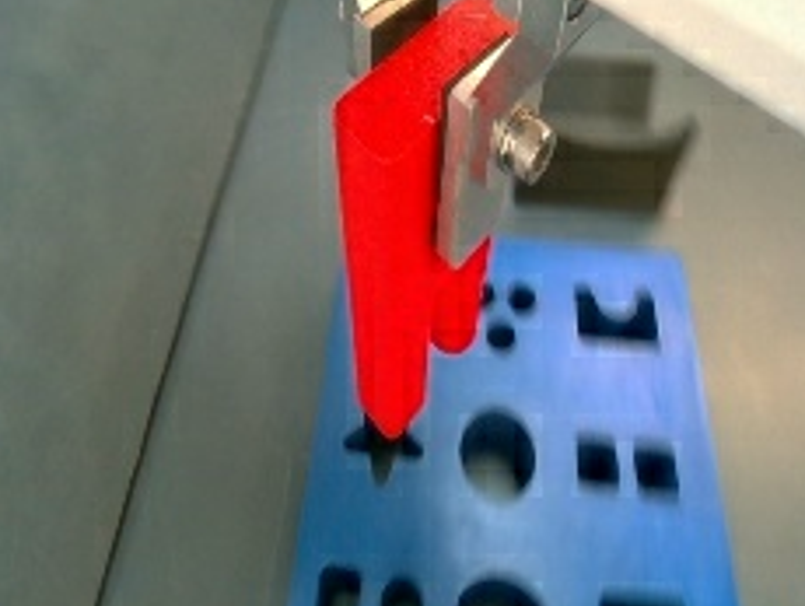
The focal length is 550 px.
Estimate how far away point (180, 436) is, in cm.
37.6
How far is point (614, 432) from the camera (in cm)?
31.5
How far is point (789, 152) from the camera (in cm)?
46.4
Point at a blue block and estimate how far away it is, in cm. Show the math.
Location: (544, 562)
Endpoints: (306, 495), (719, 495)
Apparent span = 719 − 306 = 413 px
Physical span ≈ 22.7 cm
Depth = focal length × physical span / apparent span = 550 × 22.7 / 413 = 30.2 cm
